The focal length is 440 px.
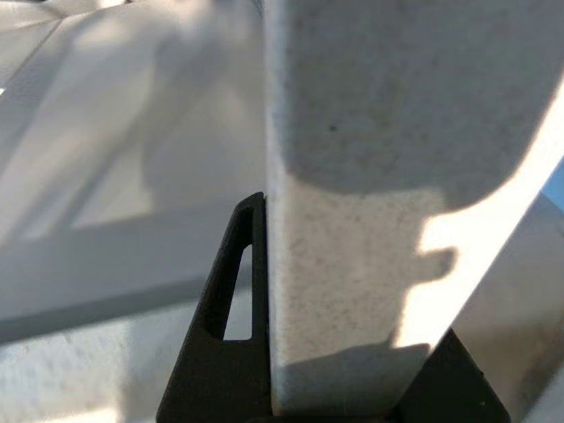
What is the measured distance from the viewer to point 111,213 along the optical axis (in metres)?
0.254

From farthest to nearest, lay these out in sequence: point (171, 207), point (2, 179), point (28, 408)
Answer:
point (2, 179) → point (171, 207) → point (28, 408)

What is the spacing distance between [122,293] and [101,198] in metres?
0.089

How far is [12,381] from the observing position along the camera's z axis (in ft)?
0.475

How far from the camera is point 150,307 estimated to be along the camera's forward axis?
0.194m

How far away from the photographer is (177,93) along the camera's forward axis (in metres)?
0.382

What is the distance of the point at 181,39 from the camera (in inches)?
19.90

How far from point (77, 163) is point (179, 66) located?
17.4 cm

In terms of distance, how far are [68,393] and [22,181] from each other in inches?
8.23

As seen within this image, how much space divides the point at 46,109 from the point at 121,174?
0.172m

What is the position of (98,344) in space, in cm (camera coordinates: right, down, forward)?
(-6.6, 4.7, 15.2)

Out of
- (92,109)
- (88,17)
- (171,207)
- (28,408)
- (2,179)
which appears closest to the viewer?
(28,408)

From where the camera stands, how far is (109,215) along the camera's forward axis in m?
0.252

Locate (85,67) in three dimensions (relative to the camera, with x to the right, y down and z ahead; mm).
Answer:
(-218, -159, 477)

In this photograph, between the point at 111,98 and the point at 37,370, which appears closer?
the point at 37,370

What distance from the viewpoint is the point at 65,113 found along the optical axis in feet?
1.265

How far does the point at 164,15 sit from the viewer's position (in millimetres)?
615

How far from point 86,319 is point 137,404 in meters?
0.071

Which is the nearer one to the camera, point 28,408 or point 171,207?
point 28,408

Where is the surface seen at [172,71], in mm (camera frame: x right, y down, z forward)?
(-108, -136, 428)

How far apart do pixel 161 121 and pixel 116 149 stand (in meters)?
0.045

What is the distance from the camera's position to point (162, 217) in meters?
0.244

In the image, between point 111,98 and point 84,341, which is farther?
point 111,98
